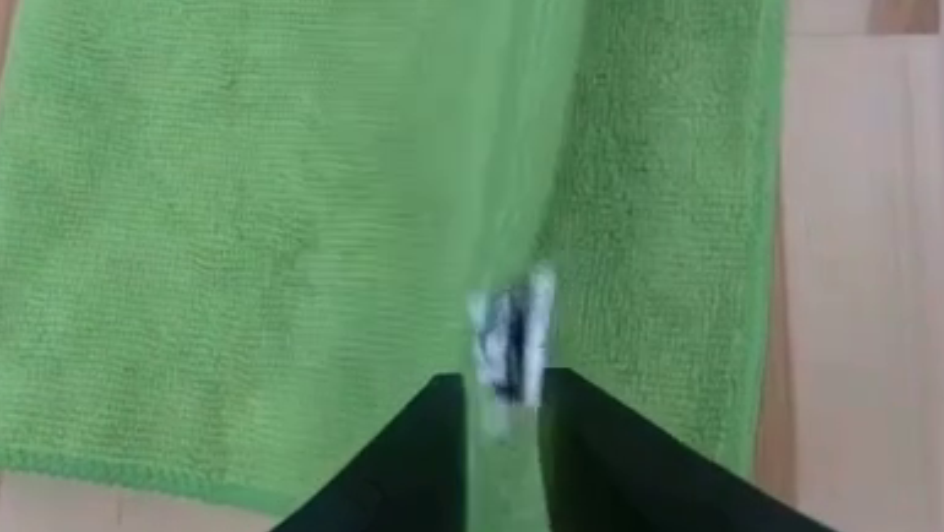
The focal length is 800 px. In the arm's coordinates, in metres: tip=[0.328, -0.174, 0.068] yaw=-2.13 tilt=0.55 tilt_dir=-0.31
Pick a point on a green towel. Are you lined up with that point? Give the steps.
Green towel: pixel (393, 77)
Where the gripper would land: (518, 411)
Error right in the picture ≈ -0.029 m
Error up in the picture ≈ 0.082 m
Picture right, in the arm's axes = (cos(yaw), sin(yaw)) = (cos(-2.13), sin(-2.13)) = (-0.531, -0.848)
Picture up, in the arm's axes = (-sin(yaw), cos(yaw)) = (0.848, -0.531)
Move = error right · picture right + error up · picture up = -0.029 · (-0.531, -0.848) + 0.082 · (0.848, -0.531) = (0.085, -0.019) m
Goal = tip + move = (0.328, -0.174) + (0.085, -0.019) = (0.413, -0.193) m
Distance to move = √(0.085² + (-0.019)²) = 0.087 m
Lined up (within 0.02 m)? 0.087 ≥ 0.02, so no
